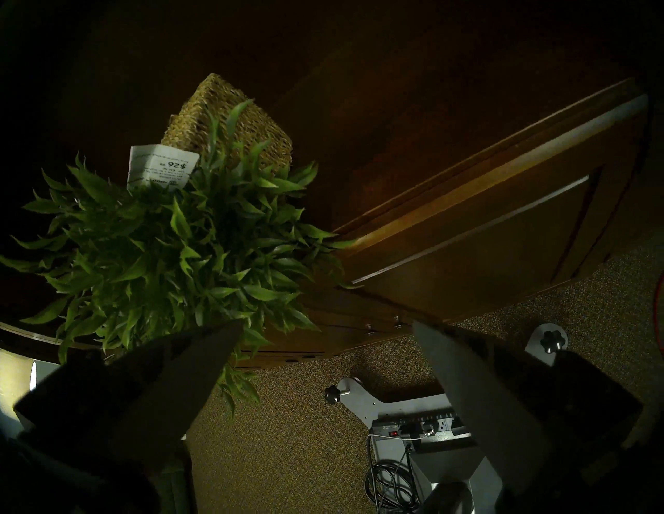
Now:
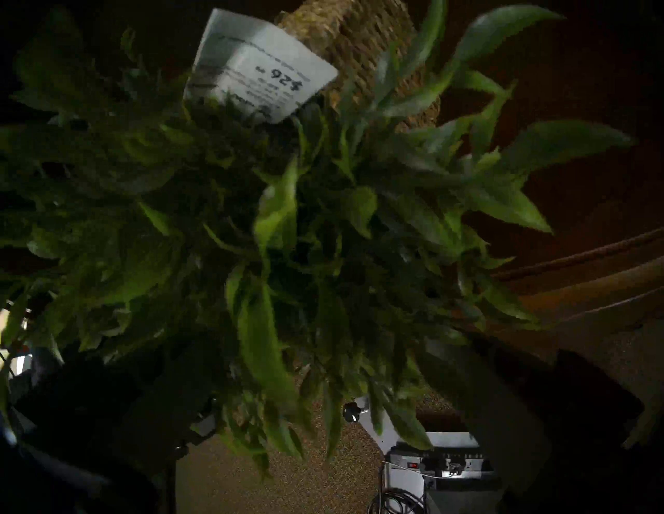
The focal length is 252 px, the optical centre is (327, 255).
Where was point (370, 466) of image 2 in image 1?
[363, 445]
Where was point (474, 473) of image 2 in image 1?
[447, 432]
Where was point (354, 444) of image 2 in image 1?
[346, 427]
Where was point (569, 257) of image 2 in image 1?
[347, 224]
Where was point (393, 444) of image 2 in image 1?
[375, 418]
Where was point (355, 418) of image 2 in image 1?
[337, 399]
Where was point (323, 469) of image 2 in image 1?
[323, 456]
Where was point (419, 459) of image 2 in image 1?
[398, 427]
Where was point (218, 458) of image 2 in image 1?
[230, 469]
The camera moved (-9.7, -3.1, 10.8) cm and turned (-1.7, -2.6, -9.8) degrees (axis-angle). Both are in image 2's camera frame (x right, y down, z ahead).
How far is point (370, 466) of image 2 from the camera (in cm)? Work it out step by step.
In image 1: (363, 445)
Lens distortion: too large to triangulate
Estimated depth ≈ 78.0 cm
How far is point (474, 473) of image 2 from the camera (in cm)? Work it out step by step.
In image 1: (447, 432)
Lens distortion: too large to triangulate
Estimated depth ≈ 51.8 cm
